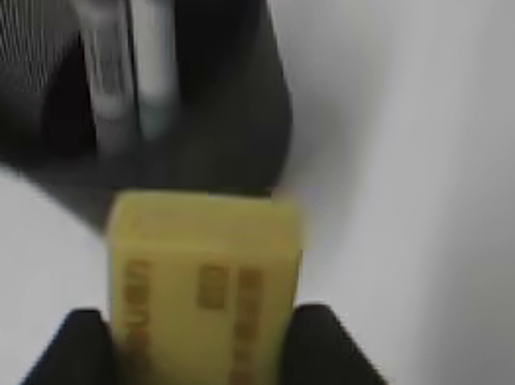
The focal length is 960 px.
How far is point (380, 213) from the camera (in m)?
0.264
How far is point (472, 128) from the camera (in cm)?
26.5
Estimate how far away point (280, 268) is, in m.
0.101
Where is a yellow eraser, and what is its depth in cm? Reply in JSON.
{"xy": [203, 325], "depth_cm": 10.4}
